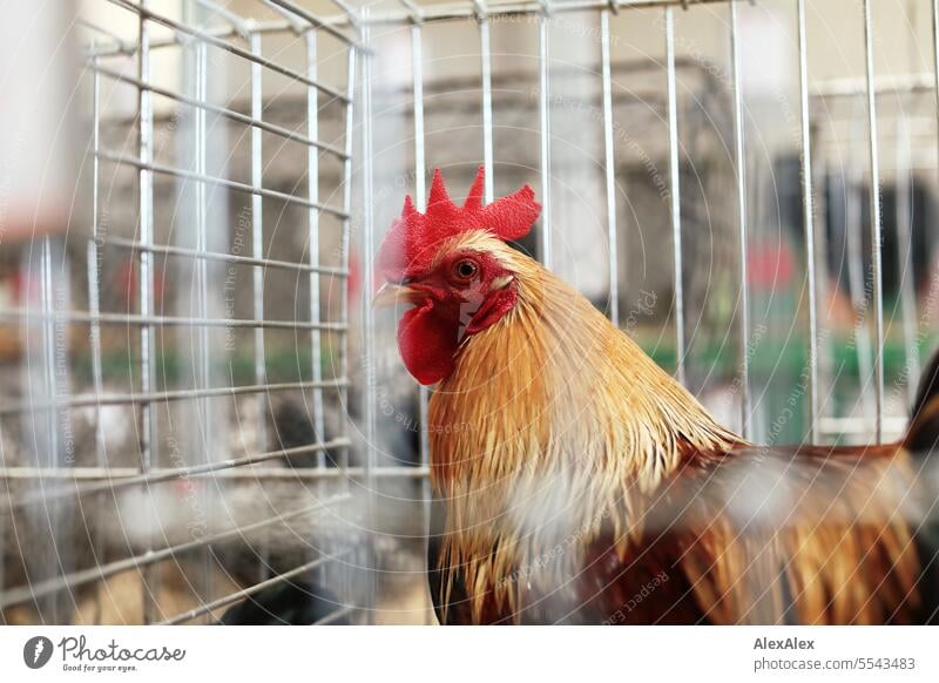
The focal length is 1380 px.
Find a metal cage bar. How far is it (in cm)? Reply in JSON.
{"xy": [609, 169], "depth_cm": 75.3}
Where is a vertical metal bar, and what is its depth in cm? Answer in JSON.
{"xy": [366, 285], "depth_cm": 78.2}
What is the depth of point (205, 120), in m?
0.78
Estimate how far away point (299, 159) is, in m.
0.78
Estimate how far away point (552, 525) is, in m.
0.73
